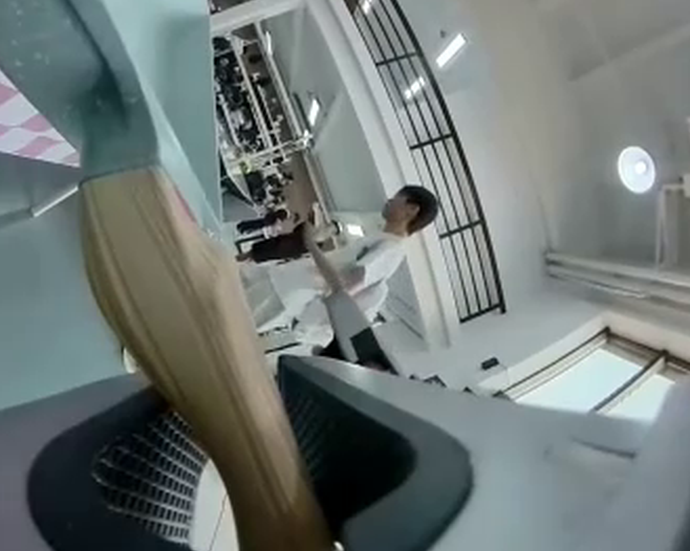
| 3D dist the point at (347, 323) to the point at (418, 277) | 4.26 metres |
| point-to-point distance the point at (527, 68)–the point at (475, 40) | 1.05 metres |
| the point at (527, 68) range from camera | 4.36 metres |
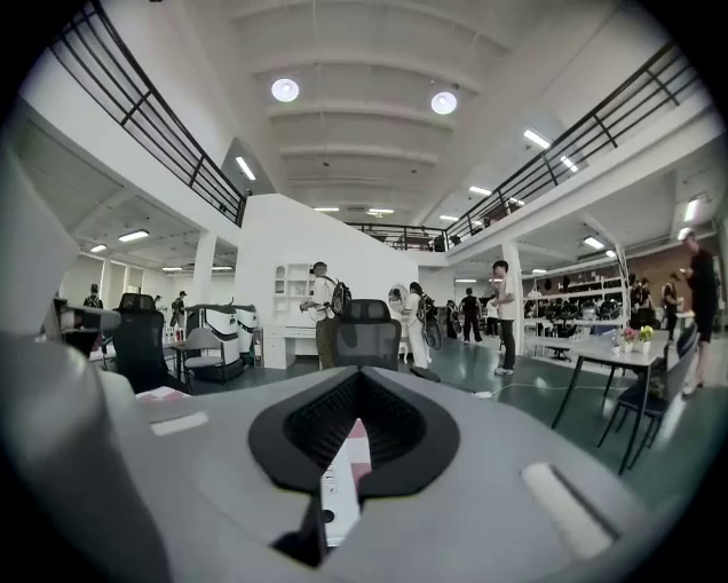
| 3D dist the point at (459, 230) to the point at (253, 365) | 6.54 metres |
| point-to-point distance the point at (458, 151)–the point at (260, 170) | 6.13 metres |
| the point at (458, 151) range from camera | 4.10 metres |
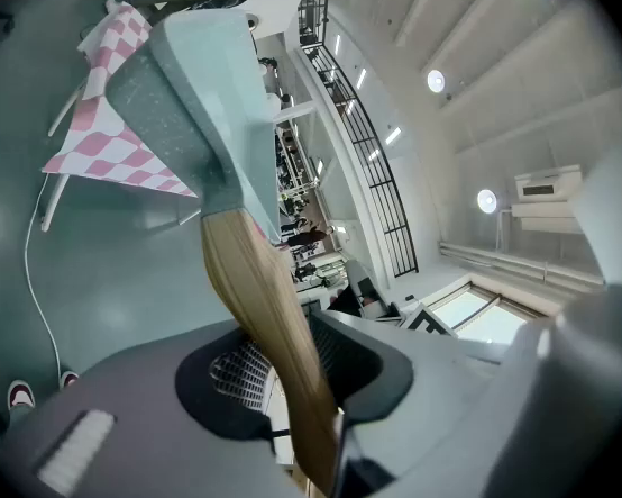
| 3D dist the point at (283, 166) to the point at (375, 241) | 3.16 metres |
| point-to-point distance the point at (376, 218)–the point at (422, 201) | 1.74 metres |
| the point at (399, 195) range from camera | 4.27 metres |
